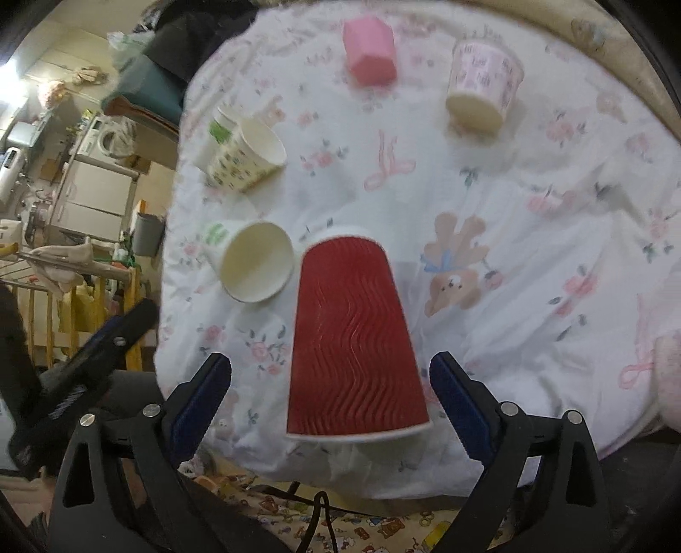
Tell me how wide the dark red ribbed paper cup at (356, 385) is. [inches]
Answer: 2.6 in
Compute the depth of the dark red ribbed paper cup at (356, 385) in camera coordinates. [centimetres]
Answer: 11.7 cm
